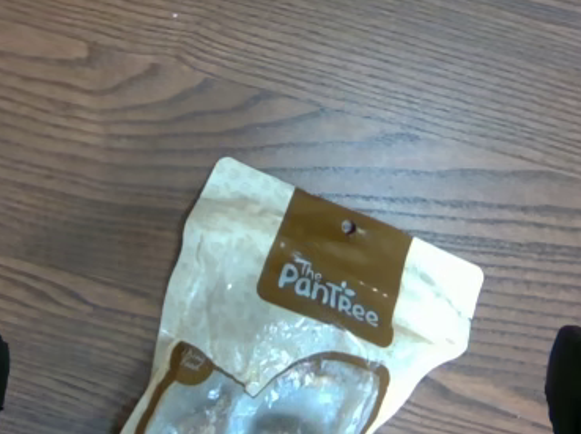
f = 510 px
approach-axis distance from the fingertips to the beige pouch	12.3 cm
the beige pouch left or right of hand	right
